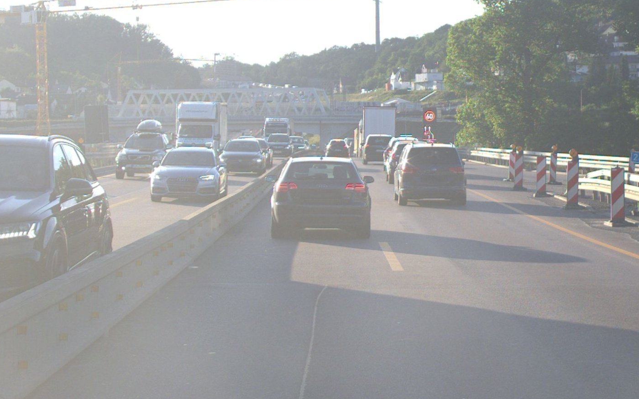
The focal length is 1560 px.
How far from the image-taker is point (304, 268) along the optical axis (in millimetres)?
20718

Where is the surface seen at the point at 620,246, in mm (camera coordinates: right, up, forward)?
(4988, -762, 25800)

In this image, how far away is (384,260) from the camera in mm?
22055

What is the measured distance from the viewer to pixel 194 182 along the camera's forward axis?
4183 cm

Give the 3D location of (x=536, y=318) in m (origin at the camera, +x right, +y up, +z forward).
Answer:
(2.05, -1.12, 14.74)

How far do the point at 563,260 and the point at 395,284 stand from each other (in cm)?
458

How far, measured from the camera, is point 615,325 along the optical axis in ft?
46.5

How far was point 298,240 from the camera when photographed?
26356 mm

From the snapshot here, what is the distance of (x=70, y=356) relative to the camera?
10.9 meters

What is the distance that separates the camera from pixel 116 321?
12980 mm

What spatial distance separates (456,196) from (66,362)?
96.8ft

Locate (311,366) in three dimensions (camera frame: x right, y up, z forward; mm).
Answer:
(-62, -1212, 11448)

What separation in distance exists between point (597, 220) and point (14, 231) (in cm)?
2173

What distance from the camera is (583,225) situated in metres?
31.6

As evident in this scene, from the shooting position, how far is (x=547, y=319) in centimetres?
1474

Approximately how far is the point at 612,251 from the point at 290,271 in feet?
21.8
